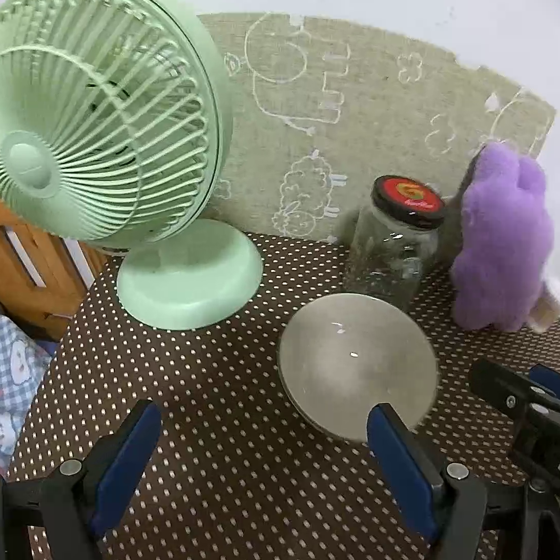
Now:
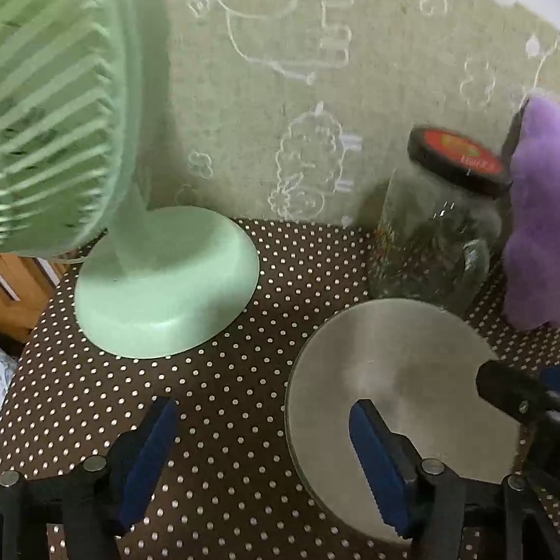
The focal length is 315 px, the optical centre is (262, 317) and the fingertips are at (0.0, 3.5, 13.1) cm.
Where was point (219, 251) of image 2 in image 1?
[234, 255]
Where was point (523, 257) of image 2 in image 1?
[468, 272]
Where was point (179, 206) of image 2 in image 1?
[203, 219]
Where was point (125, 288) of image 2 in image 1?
[163, 277]
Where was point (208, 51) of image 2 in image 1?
[237, 103]
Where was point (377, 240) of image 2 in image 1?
[351, 255]
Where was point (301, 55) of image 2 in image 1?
[305, 112]
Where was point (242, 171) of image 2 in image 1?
[253, 196]
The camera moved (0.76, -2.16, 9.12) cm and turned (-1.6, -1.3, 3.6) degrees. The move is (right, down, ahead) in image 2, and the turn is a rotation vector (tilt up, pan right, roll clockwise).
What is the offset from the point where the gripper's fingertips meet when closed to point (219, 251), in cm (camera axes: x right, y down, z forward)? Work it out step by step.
Same point in image 1: (234, 255)
Lens distortion: small
Without the rotation = (234, 255) rotated by (1.6, 1.3, -3.6) degrees = (237, 248)
Disparity in x = 237 - 219 = 18 px
Pixels from centre = 237 - 262 = -25 px
Depth = (focal length * move right - pixels from centre * move ahead) / disparity = (315 * 0.76 - (-25) * 9.12) / 18 = (239.4 - (-228)) / 18 = 467.4 / 18 = 26.0 cm
Right of the camera = (x - centre x) * depth / focal length = (219 - 262) * 26.0 / 315 = -3.5 cm
Down from the camera = (y - centre y) * depth / focal length = (251 - 317) * 26.0 / 315 = -5.4 cm
From the fingertips = (right, down, depth) - fingertips = (-3.5, -5.4, 26.0) - (0.0, 3.5, 13.1) = (-3.5, -8.9, 12.9) cm
Between the fingers? no
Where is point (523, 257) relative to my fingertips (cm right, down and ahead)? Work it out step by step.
Same point in image 1: (468, 272)
Lens distortion: too large to triangulate
Depth by eye ~ 19.2 cm
Right of the camera ~ 21.8 cm
Down from the camera ~ -5.0 cm
From the fingertips = (right, down, depth) - fingertips = (21.8, -5.0, 19.2) - (0.0, 3.5, 13.1) = (21.8, -8.5, 6.1) cm
Between the fingers? no
